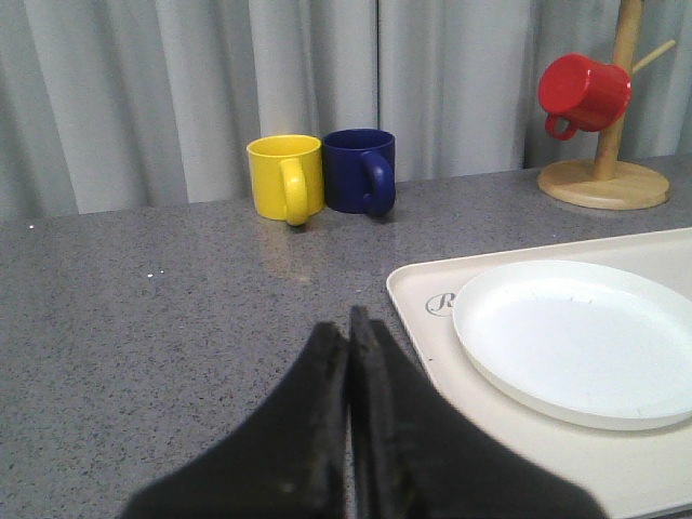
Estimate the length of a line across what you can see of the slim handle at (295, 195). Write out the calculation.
True size ≈ 7.3 cm
Endpoints: (291, 158), (298, 223)
Size in the image = √((298 − 291)² + (223 − 158)²) = 65 px
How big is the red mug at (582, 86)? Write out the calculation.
True size ≈ 8.8 cm
Endpoints: (573, 53), (595, 129)
Size in the image = √((595 − 573)² + (129 − 53)²) = 79 px
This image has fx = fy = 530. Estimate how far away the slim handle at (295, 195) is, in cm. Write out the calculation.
Distance from the camera = focal length × true size / size in the image = 530 × 7.3 / 65 = 59.5 cm
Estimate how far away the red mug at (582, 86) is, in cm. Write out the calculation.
Distance from the camera = focal length × true size / size in the image = 530 × 8.8 / 79 = 59.0 cm
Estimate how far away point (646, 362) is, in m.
0.375
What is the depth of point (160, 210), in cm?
67.8
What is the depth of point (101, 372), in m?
0.400
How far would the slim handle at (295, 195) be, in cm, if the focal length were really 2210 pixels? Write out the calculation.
Distance from the camera = focal length × true size / size in the image = 2210 × 7.3 / 65 = 248.2 cm
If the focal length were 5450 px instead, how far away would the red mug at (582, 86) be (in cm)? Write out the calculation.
Distance from the camera = focal length × true size / size in the image = 5450 × 8.8 / 79 = 607.1 cm
